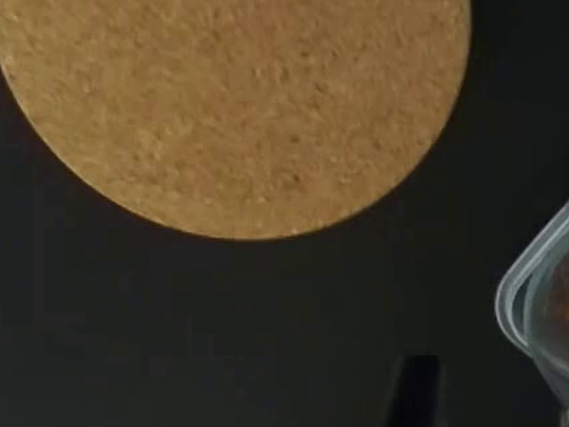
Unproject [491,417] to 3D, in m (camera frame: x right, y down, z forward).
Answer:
(0.098, 0.098, 0.455)

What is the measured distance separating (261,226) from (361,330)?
66mm

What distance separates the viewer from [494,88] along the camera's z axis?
41.0 cm

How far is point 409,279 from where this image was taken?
436 millimetres

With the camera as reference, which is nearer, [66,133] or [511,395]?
[66,133]

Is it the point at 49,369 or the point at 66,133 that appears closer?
the point at 66,133

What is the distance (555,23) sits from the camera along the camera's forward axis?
15.76 inches

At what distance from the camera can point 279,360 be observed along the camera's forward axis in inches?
17.69

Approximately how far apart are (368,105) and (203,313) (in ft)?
0.386

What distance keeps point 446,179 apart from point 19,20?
0.176 m

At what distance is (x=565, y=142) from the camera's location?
1.361 ft

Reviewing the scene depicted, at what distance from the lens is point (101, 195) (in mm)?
431

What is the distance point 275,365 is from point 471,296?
9.4cm

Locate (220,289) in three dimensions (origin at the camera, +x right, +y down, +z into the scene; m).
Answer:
(-0.026, 0.034, 0.441)

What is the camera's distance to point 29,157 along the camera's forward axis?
428 mm

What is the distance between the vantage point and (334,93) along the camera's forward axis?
409 mm

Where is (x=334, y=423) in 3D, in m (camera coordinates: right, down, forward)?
(0.023, 0.099, 0.458)

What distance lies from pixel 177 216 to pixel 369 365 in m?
0.108

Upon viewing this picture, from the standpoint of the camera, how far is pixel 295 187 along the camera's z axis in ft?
1.383

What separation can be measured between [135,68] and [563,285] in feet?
0.633

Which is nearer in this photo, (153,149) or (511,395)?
(153,149)
